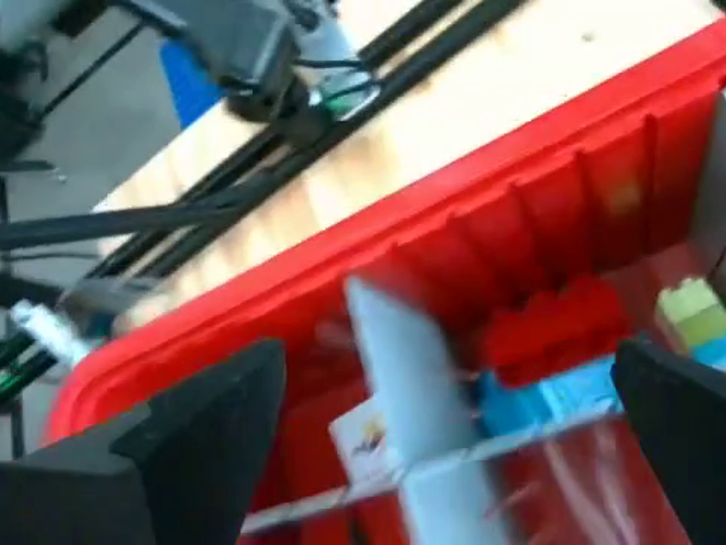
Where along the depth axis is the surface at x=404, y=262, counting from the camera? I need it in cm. 26.4 centimetres
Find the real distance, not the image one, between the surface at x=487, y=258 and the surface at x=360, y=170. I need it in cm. 25.7 centimetres
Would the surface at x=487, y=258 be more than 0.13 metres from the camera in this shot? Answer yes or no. Yes
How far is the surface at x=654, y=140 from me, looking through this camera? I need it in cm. 22.0 centimetres
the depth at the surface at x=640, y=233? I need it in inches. 12.2 inches
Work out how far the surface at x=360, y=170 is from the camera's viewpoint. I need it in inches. 20.2 inches
